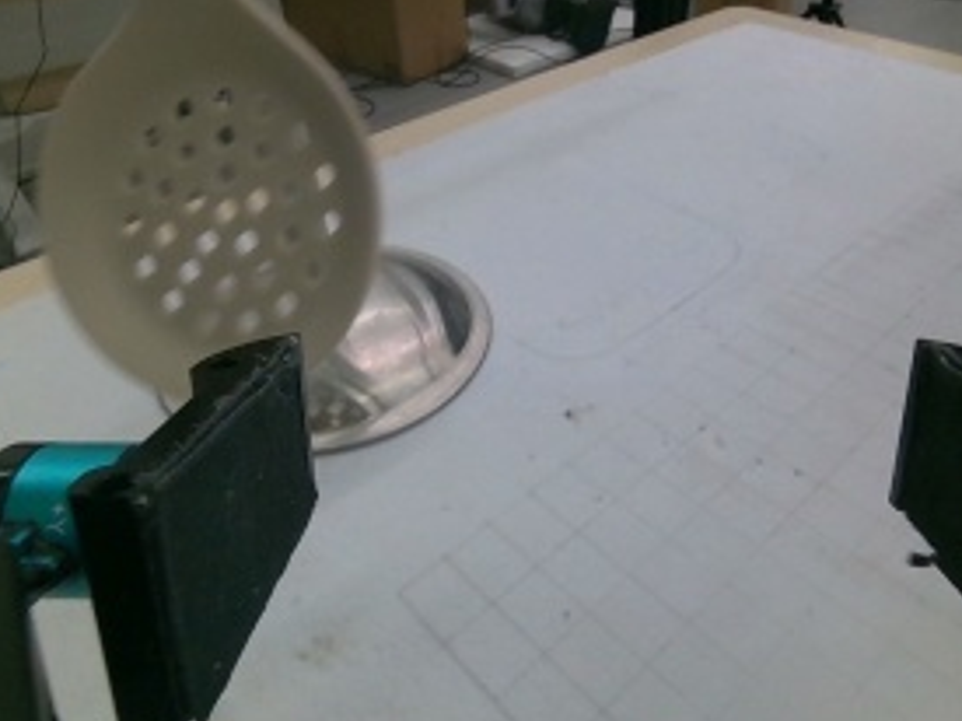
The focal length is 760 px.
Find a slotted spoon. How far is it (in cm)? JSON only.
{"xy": [204, 169], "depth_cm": 21.5}
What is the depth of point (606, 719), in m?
0.21
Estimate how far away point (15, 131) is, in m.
2.09
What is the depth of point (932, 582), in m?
0.24
